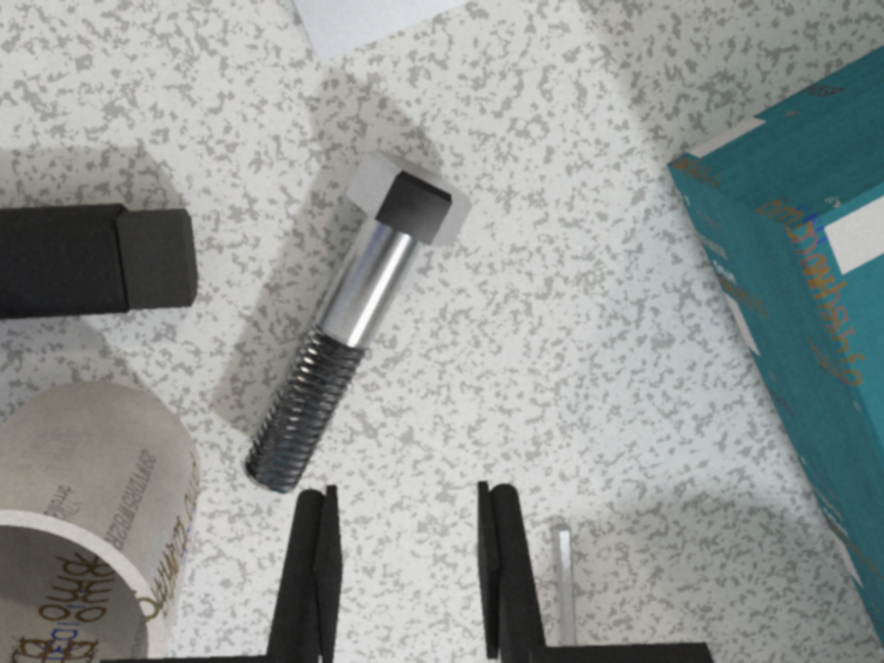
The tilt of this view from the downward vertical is 21°.
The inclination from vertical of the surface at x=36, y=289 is 90°.
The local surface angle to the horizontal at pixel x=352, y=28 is 16°.
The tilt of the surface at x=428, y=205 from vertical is 90°.
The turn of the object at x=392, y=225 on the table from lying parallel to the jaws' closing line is 61°.
